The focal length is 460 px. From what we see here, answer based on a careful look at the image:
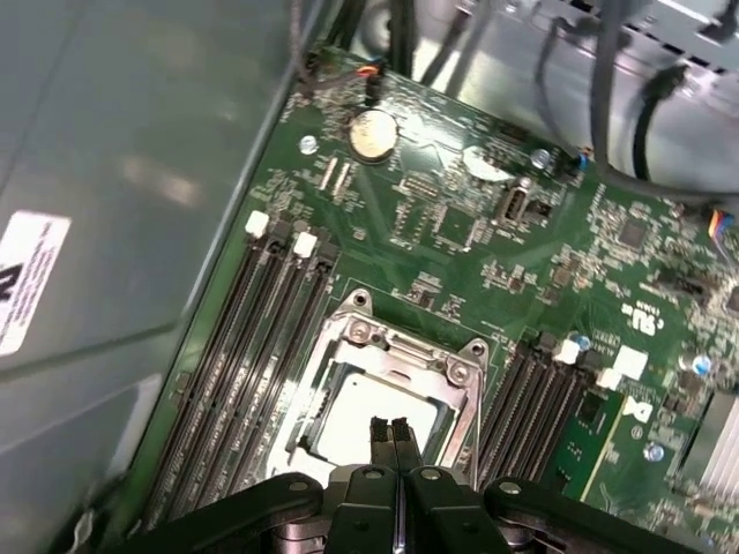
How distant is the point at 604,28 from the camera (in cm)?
13.4

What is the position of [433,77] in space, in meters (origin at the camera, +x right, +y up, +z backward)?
(0.031, 0.098, -0.214)

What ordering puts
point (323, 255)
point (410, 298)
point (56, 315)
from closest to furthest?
point (56, 315) → point (323, 255) → point (410, 298)

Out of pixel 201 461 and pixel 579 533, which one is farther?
pixel 201 461

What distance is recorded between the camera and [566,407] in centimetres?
20.2

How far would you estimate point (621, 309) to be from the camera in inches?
8.08

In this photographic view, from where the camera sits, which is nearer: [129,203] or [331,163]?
[129,203]

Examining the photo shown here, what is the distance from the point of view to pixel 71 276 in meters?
0.10

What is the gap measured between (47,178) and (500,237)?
16.8 cm

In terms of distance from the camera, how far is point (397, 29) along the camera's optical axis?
0.21 metres

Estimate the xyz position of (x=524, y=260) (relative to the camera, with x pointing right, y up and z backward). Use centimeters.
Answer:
(7.0, 1.1, -20.3)

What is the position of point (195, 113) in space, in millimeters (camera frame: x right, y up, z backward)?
(-49, 50, -131)

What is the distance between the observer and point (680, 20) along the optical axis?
4.81 inches

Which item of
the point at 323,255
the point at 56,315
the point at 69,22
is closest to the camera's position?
the point at 69,22

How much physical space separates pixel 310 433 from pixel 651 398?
0.16 meters

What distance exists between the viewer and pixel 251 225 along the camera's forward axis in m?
0.18

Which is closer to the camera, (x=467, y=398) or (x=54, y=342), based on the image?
(x=54, y=342)

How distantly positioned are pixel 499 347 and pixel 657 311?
75 mm

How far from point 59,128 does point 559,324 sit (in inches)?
7.60

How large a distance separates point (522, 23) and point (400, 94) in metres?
0.07

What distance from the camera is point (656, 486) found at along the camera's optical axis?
0.21m

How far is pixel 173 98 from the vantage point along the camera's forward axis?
116 mm

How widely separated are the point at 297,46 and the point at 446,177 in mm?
80
